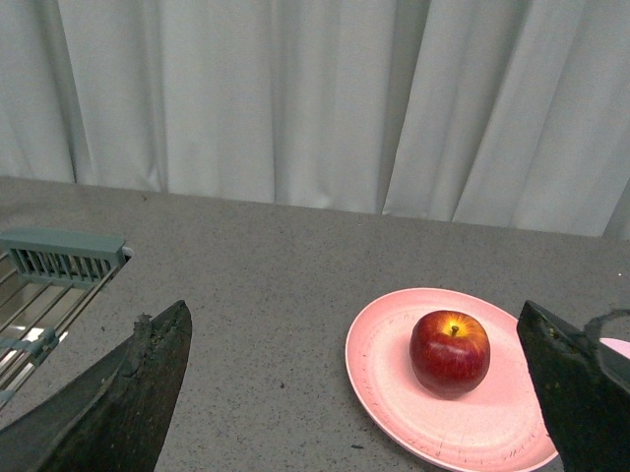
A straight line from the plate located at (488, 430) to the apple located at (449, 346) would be 0.092 m long.
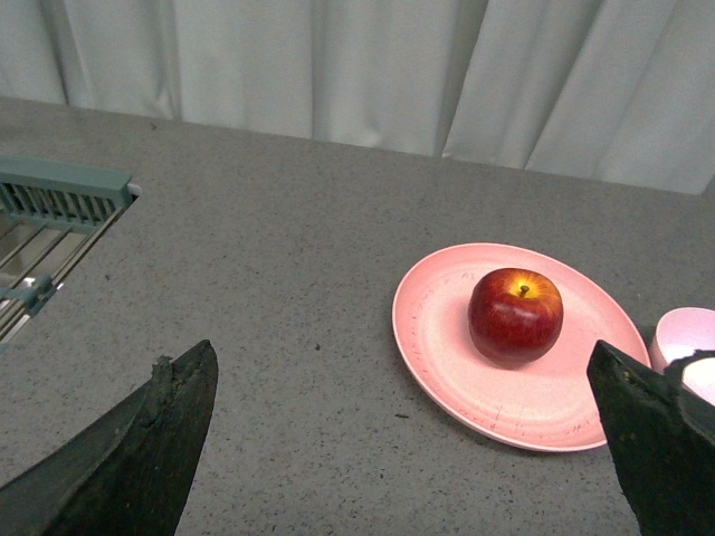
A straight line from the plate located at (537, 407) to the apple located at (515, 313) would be 0.086 m long.
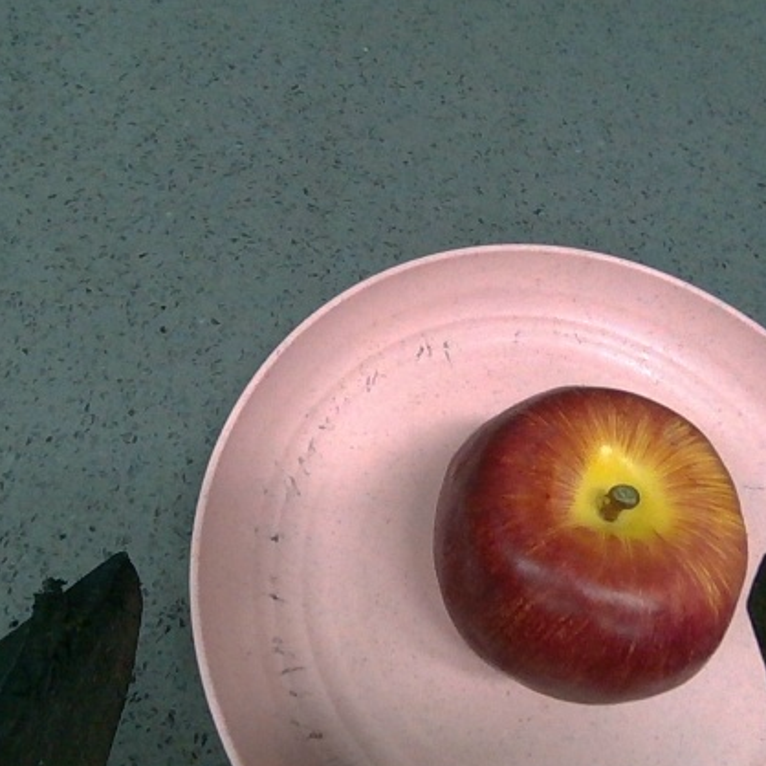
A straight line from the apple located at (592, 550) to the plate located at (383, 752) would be 0.088 m long.
